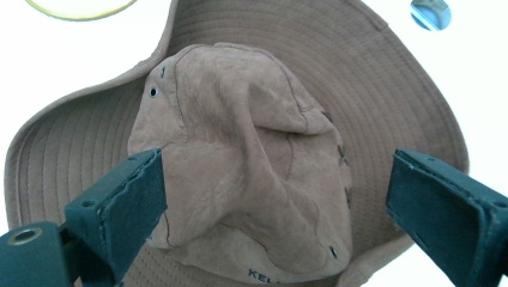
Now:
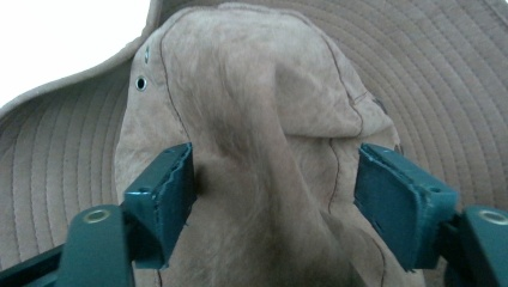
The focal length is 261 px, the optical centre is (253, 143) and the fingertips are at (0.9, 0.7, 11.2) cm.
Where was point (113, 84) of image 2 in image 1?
[125, 92]
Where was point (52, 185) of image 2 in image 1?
[72, 169]
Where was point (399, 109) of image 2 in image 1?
[343, 120]
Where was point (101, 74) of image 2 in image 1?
[121, 84]
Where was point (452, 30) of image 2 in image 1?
[376, 65]
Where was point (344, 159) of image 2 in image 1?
[296, 149]
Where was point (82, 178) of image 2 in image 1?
[96, 165]
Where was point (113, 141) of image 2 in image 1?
[122, 136]
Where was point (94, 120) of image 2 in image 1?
[108, 119]
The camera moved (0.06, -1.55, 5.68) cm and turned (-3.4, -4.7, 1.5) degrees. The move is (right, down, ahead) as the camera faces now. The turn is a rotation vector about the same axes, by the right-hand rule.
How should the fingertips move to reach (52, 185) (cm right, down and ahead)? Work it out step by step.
Match in image 1: (72, 169)
Lens distortion: small
Corrected for the turn = (72, 169) rotated by (3.4, 4.7, -1.5) degrees = (103, 157)
Disparity in x = 103 - 52 = 51 px
Pixels from centre = 103 - 253 = -150 px
Depth = (focal length * move right - pixels from centre * move ahead) / disparity = (261 * 0.06 - (-150) * 5.68) / 51 = (15.66 - (-852)) / 51 = 867.66 / 51 = 17.0 cm
Right of the camera ≈ -13.3 cm
Down from the camera ≈ 2.8 cm
From the fingertips = (right, down, depth) - fingertips = (-13.3, 2.8, 17.0) - (0.9, 0.7, 11.2) = (-14.2, 2.1, 5.8) cm
If I closed now, would that point be between the fingertips? no
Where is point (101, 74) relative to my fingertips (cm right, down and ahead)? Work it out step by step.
Match in image 1: (121, 84)
Lens distortion: small
Corrected for the turn = (121, 84) rotated by (3.4, 4.7, -1.5) degrees = (144, 73)
Disparity in x = 144 - 101 = 43 px
Pixels from centre = 144 - 253 = -109 px
Depth = (focal length * move right - pixels from centre * move ahead) / disparity = (261 * 0.06 - (-109) * 5.68) / 43 = (15.66 - (-619.12)) / 43 = 634.78 / 43 = 14.8 cm
Right of the camera = (x - centre x) * depth / focal length = (101 - 253) * 14.8 / 261 = -8.6 cm
Down from the camera = (y - centre y) * depth / focal length = (74 - 143) * 14.8 / 261 = -3.9 cm
From the fingertips = (right, down, depth) - fingertips = (-8.6, -3.9, 14.8) - (0.9, 0.7, 11.2) = (-9.5, -4.6, 3.6) cm
If I closed now, would that point be between the fingertips? no
